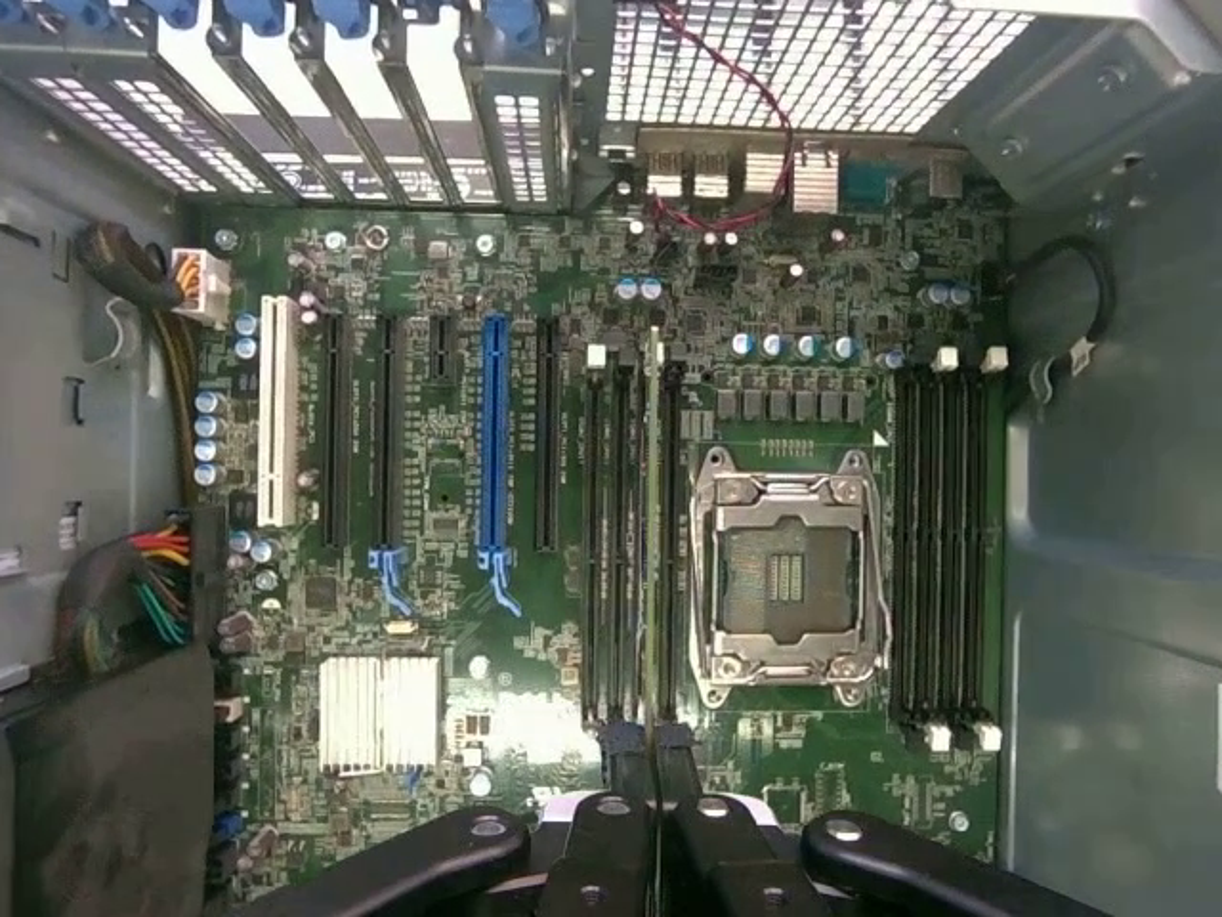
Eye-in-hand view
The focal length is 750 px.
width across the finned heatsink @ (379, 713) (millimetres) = 45
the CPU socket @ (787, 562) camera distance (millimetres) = 299
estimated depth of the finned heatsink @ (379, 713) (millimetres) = 286
